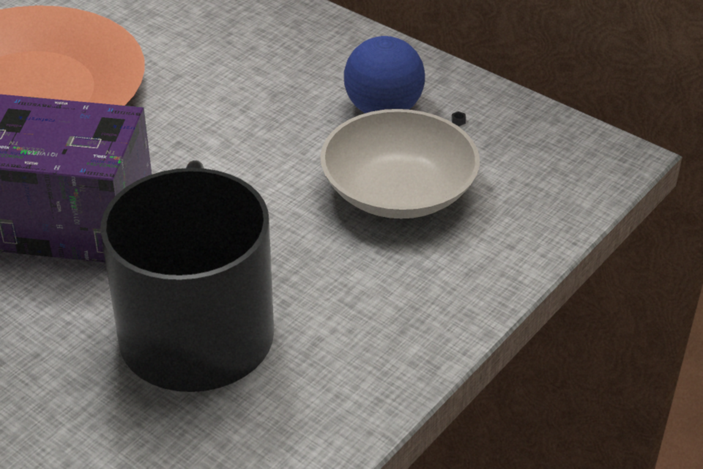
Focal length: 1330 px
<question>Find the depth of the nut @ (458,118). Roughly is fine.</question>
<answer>94cm</answer>
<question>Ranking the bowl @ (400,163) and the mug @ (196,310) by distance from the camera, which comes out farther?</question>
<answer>the bowl</answer>
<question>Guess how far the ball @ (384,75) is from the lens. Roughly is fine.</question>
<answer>90cm</answer>
